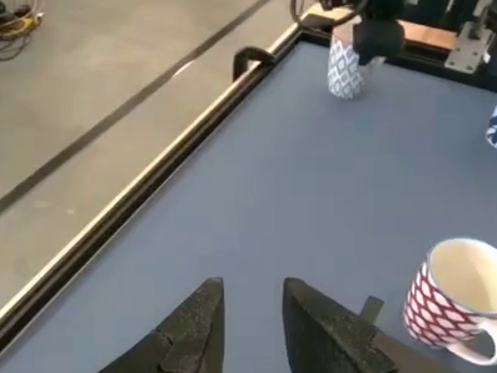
Along the gripper's pointing direction, would the red-and-white patterned coffee mug at pixel [468, 287] lie beyond a 10 cm advance? Reply YES or NO.
Answer: YES
Is the red-and-white patterned coffee mug at pixel [468, 287] positioned to the left or right of the gripper in this frame?
Answer: Right
